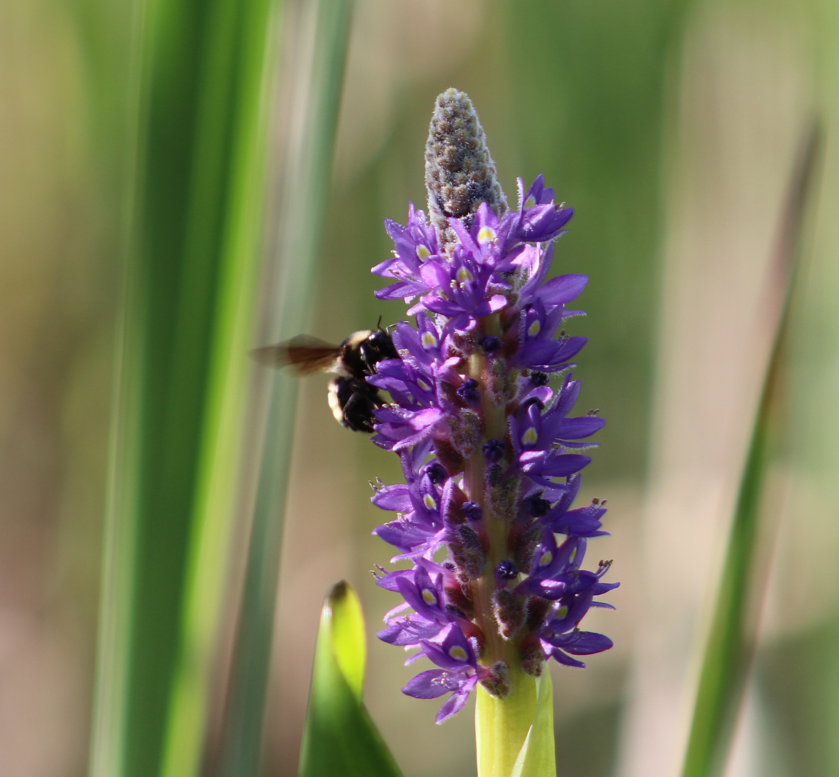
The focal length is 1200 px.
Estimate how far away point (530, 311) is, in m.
0.14
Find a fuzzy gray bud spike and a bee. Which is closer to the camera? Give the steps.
Fuzzy gray bud spike: at (459, 166), depth ≈ 14.4 cm
Bee: at (345, 368), depth ≈ 18.8 cm
Depths: 14.4 < 18.8
Closer: fuzzy gray bud spike
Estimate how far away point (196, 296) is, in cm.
14.4
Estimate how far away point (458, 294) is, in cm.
14.2
